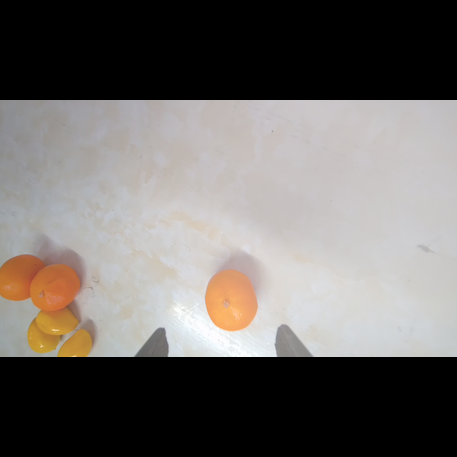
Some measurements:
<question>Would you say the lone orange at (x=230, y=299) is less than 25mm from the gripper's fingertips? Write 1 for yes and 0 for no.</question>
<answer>0</answer>
